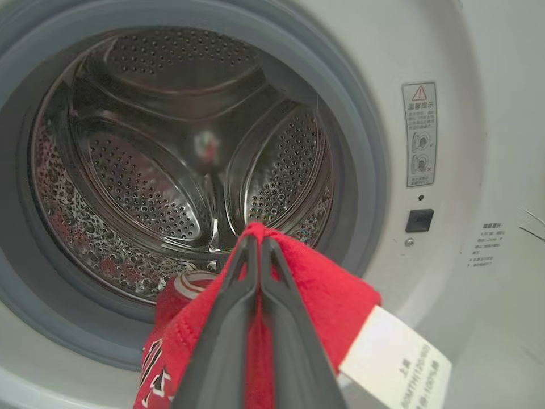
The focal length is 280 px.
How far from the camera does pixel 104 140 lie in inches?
19.43

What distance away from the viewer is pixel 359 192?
0.738ft

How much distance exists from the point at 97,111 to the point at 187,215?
0.805 ft

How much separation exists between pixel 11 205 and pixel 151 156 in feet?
1.04

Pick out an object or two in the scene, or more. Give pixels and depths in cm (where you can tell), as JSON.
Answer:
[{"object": "jersey", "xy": [320, 289]}, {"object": "bare steel drum", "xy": [172, 170], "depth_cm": 52.7}]

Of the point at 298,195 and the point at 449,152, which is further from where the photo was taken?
the point at 298,195

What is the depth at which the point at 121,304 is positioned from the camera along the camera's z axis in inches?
11.59

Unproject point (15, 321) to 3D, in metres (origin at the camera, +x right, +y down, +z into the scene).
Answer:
(-0.222, 0.101, 0.220)

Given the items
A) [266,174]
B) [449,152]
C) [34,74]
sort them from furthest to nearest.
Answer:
[266,174] > [449,152] > [34,74]

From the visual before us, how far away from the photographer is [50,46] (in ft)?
0.51

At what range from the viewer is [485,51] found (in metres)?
0.18

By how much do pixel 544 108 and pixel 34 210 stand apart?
43.4 centimetres

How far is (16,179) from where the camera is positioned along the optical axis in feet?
0.70

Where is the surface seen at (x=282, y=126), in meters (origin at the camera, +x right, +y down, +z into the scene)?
(0.019, -0.147, 0.537)

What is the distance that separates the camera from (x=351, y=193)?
0.24m

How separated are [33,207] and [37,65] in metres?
0.15

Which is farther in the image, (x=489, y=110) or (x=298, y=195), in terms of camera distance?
(x=298, y=195)

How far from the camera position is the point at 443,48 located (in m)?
0.19
